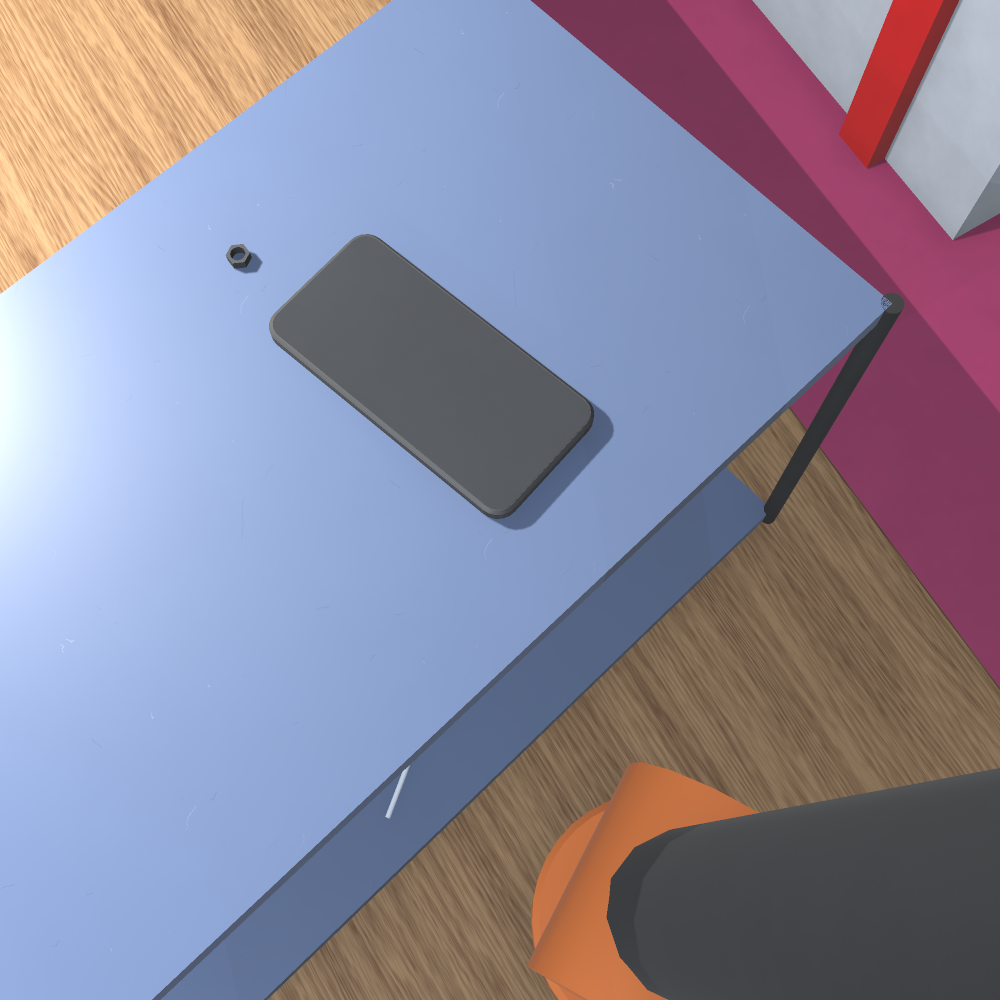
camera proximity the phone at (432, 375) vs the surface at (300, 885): The phone at (432, 375).
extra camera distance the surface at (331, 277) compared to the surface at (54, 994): 96 millimetres.
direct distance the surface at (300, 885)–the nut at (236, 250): 386 millimetres.
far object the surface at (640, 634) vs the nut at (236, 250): The surface at (640, 634).
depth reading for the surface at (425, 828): 776 millimetres.
